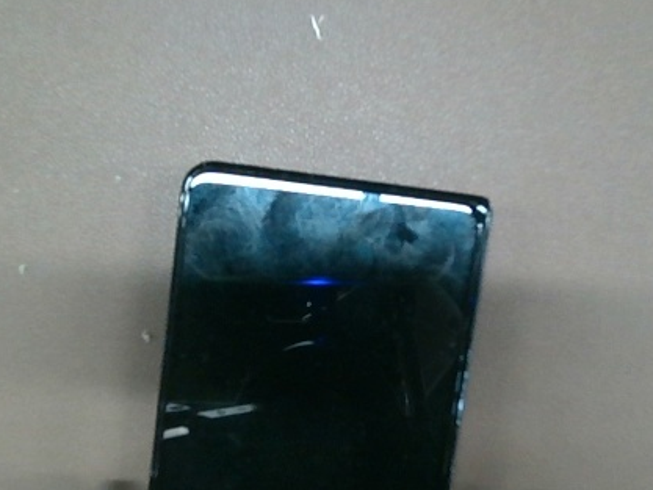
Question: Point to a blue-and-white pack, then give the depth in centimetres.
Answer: Not in view

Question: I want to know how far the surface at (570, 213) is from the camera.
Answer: 14.6 cm

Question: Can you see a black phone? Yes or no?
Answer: Yes

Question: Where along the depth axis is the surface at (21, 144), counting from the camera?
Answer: 14.7 cm

